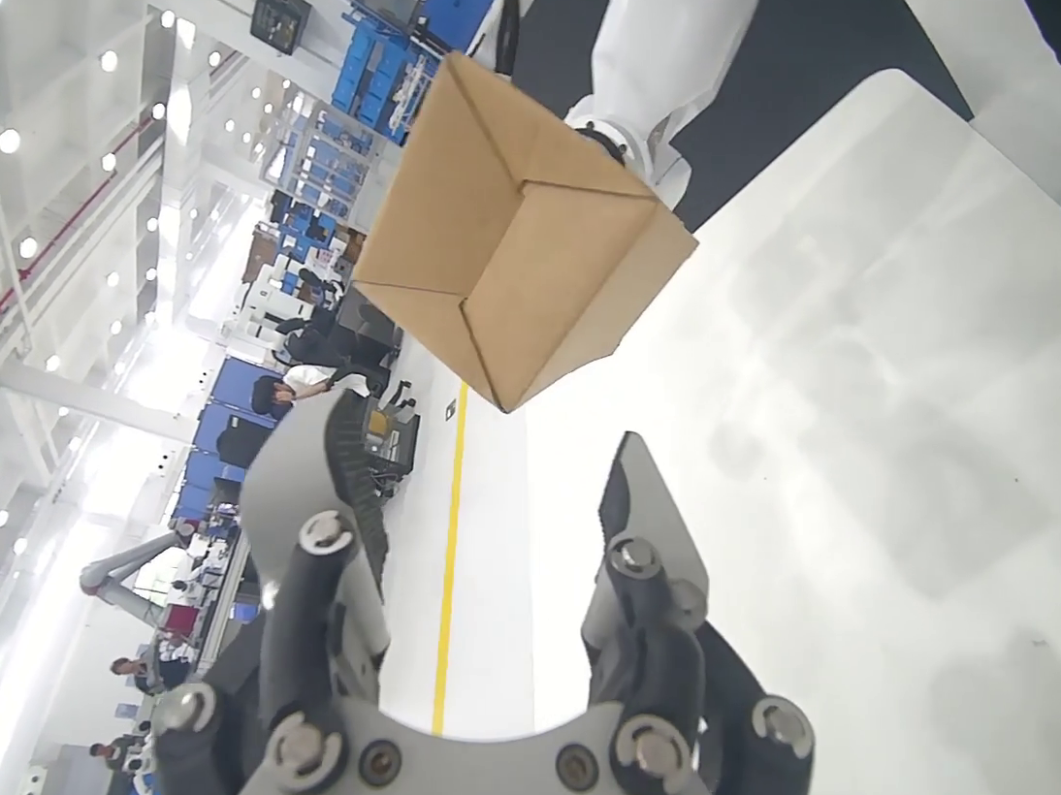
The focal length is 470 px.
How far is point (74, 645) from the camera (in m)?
5.48
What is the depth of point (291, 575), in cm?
8.1
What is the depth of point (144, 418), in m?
5.99
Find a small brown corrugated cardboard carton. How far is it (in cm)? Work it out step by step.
Position in the image: (512, 248)
Opposite edges: (421, 342), (582, 137)
Span in the image = √((582 − 421)² + (342 − 137)²) = 261 px
Real span ≈ 8.1 cm
Distance = focal length × real span ÷ span in the image = 470 × 8.1 ÷ 261 = 14.6 cm
